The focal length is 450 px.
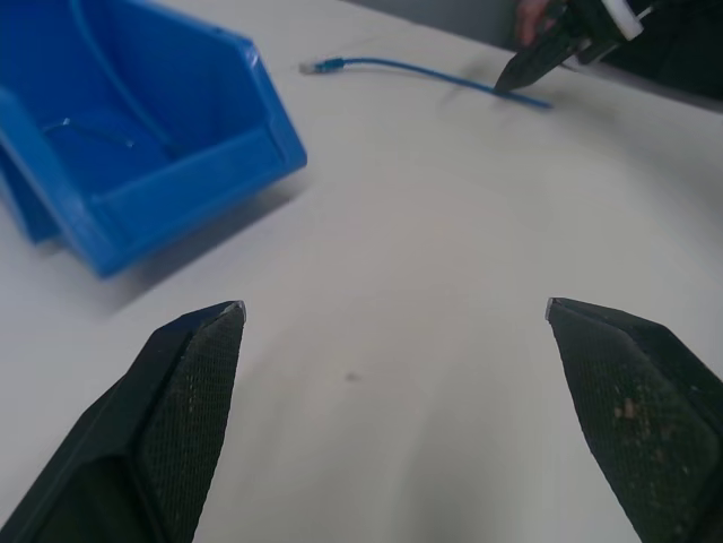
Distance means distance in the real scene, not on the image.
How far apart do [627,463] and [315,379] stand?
119mm

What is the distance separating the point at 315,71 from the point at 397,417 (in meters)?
0.343

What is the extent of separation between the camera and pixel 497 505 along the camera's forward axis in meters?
0.143

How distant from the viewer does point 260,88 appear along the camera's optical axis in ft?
0.679

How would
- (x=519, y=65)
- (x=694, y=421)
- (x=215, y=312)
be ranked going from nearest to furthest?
(x=694, y=421) < (x=215, y=312) < (x=519, y=65)

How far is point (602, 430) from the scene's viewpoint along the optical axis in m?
0.080

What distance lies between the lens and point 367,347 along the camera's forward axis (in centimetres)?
18.8

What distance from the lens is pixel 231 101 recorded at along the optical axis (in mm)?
220

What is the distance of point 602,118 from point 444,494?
15.60 inches

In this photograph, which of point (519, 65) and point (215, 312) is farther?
point (519, 65)

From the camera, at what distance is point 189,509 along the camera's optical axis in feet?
0.226

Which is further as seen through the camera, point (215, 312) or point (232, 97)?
point (232, 97)

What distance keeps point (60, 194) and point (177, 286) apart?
62 mm

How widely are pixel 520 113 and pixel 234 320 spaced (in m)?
0.376

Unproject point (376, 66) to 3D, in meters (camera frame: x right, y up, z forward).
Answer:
(0.015, 0.203, 0.435)

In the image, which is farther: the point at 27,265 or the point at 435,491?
the point at 27,265

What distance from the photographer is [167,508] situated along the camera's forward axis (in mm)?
63

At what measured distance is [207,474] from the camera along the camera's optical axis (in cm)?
7.7

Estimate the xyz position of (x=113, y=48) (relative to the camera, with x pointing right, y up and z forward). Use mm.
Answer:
(-143, 130, 254)

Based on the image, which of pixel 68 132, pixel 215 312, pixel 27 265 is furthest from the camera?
pixel 68 132

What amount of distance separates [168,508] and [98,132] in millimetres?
274

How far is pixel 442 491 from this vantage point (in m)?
0.148

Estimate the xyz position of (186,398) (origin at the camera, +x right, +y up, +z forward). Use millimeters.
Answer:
(-27, -20, 70)
